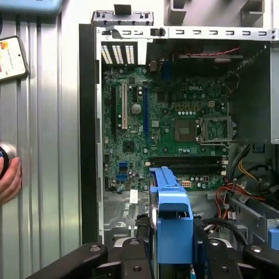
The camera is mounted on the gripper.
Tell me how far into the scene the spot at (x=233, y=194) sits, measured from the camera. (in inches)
Maybe 16.2 inches.

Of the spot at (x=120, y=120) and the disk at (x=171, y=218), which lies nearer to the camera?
The disk at (x=171, y=218), I think.

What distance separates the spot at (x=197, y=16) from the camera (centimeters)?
46.1 centimeters, roughly.

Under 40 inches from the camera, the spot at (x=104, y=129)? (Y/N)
Y

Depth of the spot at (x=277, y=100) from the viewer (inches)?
Around 12.1 inches.

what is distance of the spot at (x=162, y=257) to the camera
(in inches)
It's roughly 5.1 inches from the lens.

